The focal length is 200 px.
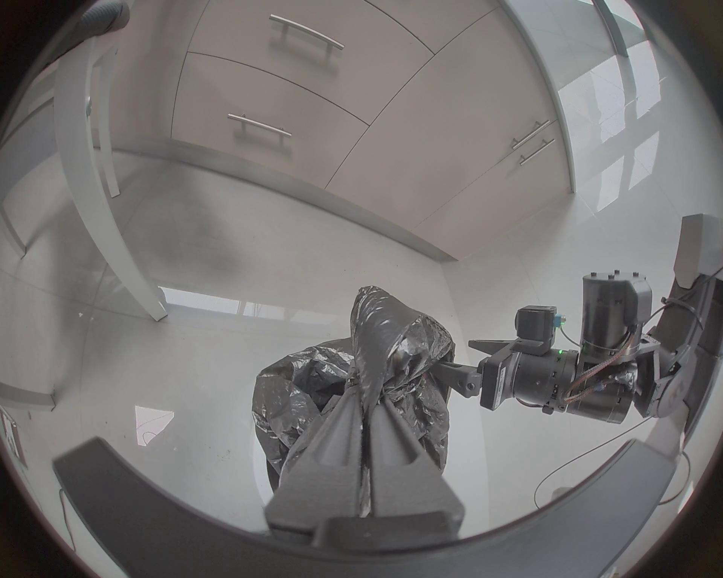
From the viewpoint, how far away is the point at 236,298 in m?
0.38

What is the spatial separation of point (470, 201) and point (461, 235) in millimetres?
201

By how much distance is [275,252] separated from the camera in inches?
19.29

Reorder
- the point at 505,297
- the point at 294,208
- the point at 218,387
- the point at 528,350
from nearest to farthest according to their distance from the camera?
the point at 528,350, the point at 218,387, the point at 294,208, the point at 505,297

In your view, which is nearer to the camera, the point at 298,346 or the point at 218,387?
the point at 218,387

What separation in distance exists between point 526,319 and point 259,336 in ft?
1.46

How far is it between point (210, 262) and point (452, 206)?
0.76m

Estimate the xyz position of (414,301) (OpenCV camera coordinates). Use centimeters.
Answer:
(21.8, 4.6, 77.5)

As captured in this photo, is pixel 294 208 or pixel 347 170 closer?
pixel 347 170

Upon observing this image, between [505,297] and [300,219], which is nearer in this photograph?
[300,219]

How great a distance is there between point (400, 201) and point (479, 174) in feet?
0.92

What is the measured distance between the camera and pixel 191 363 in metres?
0.28

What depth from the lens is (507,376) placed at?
0.15 meters

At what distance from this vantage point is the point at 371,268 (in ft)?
2.28

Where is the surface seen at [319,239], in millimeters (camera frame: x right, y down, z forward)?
(-133, -162, 603)

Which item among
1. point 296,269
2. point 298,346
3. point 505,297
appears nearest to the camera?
point 298,346

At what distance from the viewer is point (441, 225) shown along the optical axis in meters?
0.73

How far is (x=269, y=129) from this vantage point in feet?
1.10

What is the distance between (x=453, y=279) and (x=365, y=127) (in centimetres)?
85.3

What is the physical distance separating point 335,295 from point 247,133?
0.48 metres

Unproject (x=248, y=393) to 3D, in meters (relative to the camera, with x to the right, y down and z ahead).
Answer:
(-0.218, 0.201, 0.318)

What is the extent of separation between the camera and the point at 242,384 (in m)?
0.32

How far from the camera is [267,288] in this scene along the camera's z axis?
1.438 feet
